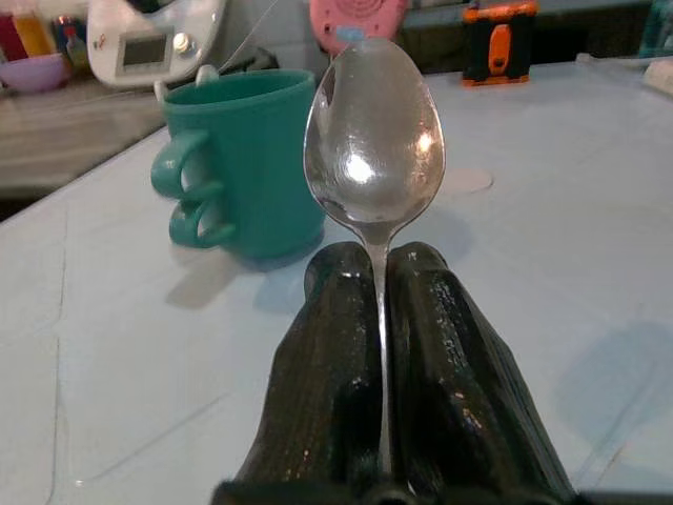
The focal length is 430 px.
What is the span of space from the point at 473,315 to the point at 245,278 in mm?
188

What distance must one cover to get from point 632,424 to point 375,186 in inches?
4.65

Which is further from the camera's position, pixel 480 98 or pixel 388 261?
pixel 480 98

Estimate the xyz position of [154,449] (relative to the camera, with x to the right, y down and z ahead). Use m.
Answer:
(-0.067, 0.074, 0.156)

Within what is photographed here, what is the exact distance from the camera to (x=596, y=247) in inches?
8.94

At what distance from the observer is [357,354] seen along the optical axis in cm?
6.2

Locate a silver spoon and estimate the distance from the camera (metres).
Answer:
(373, 148), 0.118 metres

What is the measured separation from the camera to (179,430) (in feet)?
0.530

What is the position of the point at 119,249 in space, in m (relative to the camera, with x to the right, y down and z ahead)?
(-0.147, 0.002, 0.289)

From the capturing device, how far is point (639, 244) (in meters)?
0.224

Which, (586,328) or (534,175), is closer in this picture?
(586,328)

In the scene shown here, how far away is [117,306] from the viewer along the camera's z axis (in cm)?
23.4

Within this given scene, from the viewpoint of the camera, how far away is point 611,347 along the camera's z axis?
0.169 meters

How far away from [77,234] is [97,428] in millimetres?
199

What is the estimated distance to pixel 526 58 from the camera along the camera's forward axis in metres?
0.512

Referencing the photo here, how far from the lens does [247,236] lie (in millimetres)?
226

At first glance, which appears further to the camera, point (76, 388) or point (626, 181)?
point (626, 181)

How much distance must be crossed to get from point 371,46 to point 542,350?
133mm
